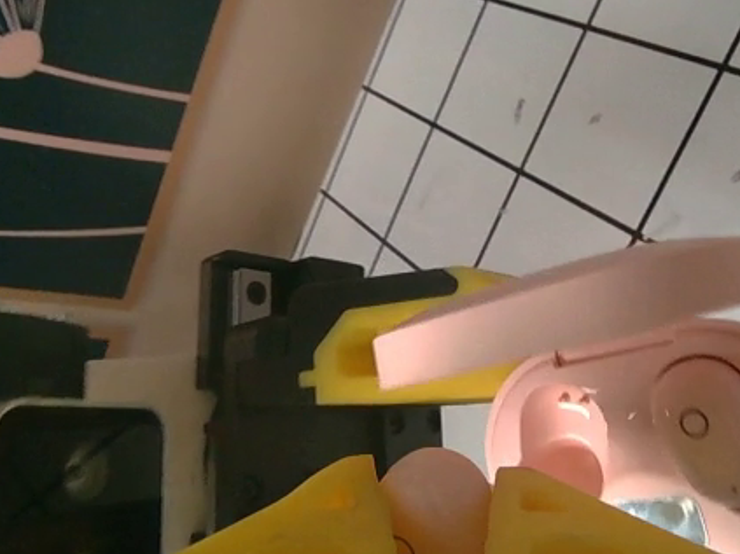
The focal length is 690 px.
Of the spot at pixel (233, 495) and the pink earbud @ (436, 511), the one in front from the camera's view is the pink earbud @ (436, 511).
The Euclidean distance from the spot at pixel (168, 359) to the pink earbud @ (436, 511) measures 10.3 cm.
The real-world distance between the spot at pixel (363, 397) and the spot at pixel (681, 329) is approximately 6.6 cm.
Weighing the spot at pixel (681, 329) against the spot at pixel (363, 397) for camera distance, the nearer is the spot at pixel (681, 329).
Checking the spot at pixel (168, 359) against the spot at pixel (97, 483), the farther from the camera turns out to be the spot at pixel (168, 359).
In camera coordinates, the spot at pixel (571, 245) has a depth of 41.3 cm.
